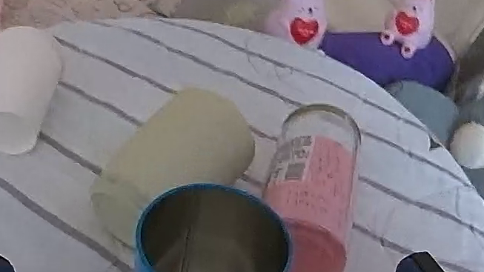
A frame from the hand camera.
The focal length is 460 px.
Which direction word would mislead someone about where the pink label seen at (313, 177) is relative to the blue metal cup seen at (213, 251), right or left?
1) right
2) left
2) left
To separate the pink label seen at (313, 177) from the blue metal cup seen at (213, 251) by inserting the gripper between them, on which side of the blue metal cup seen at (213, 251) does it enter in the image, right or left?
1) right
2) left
1) right
